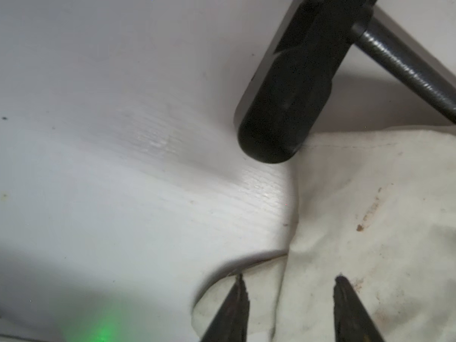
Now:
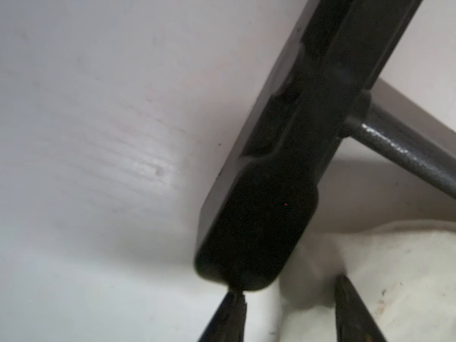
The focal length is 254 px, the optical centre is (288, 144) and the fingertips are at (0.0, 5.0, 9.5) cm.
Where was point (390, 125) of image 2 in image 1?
[386, 36]
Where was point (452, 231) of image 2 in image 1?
[434, 130]
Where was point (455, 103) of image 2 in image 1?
[439, 35]
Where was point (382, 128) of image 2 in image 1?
[380, 38]
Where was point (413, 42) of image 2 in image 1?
out of view
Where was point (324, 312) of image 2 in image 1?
[333, 204]
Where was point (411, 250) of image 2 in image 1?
[403, 152]
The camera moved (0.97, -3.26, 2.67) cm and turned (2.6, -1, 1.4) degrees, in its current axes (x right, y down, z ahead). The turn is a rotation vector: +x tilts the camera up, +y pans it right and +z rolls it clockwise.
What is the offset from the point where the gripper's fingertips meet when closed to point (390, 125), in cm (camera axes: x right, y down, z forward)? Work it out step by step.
Match in image 1: (386, 36)
Lens distortion: small, but non-square pixels can throw off triangulation
Estimated depth ≈ 7.9 cm
Right of the camera = (x − centre x) × depth ÷ focal length = (390 − 288) × 7.9 ÷ 254 = 3.2 cm
Down from the camera = (y − centre y) × depth ÷ focal length = (125 − 144) × 7.9 ÷ 254 = -0.6 cm
From the fingertips = (right, down, depth) − fingertips = (3.2, -0.6, 7.9) − (0.0, 5.0, 9.5) = (3.2, -5.6, -1.6) cm
Between the fingers? no
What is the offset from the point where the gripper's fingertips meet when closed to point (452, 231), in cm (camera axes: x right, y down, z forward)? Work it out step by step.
Match in image 1: (434, 130)
Lens distortion: small
Without the rotation = (434, 130) rotated by (-2.6, 1, -1.4) degrees = (439, 138)
Disparity in y = 138 − 231 = -93 px
Pixels from centre = 138 − 144 = -6 px
Depth = (focal length × move down − pixels from centre × move ahead) ÷ disparity = (254 × (-3.26) − (-6) × 2.67) ÷ (-93) = (-828.04 − (-16.02)) ÷ (-93) = -812.02 ÷ (-93) = 8.7 cm
Right of the camera ≈ 5.6 cm
Down from the camera ≈ 2.8 cm
From the fingertips = (right, down, depth) − fingertips = (5.6, 2.8, 8.7) − (0.0, 5.0, 9.5) = (5.6, -2.2, -0.8) cm
Between the fingers? no
